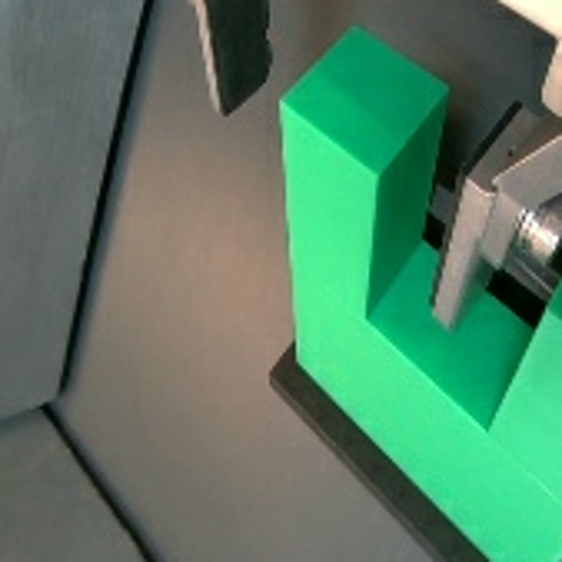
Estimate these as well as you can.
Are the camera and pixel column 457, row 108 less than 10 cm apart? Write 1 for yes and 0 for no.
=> 0
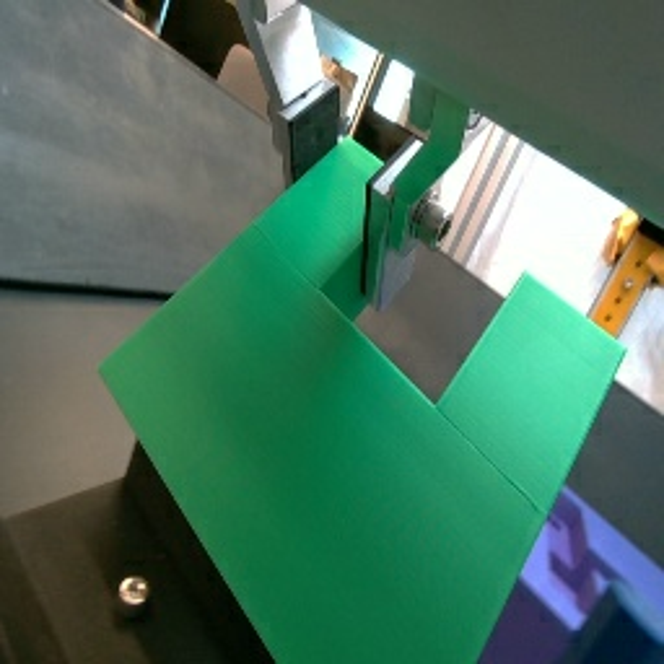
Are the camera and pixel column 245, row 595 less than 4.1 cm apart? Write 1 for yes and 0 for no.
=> 0
